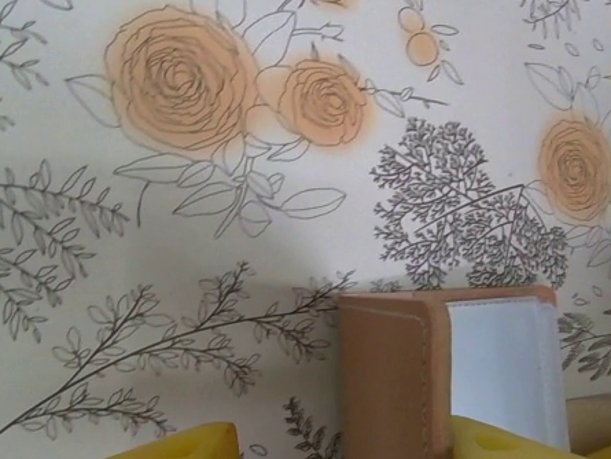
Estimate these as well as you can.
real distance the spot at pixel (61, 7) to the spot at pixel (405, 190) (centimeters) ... 11
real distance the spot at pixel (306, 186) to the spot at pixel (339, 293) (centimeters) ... 3
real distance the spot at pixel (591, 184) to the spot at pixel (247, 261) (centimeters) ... 14
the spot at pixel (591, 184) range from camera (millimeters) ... 202
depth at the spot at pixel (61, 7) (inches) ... 5
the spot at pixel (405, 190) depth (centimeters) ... 17
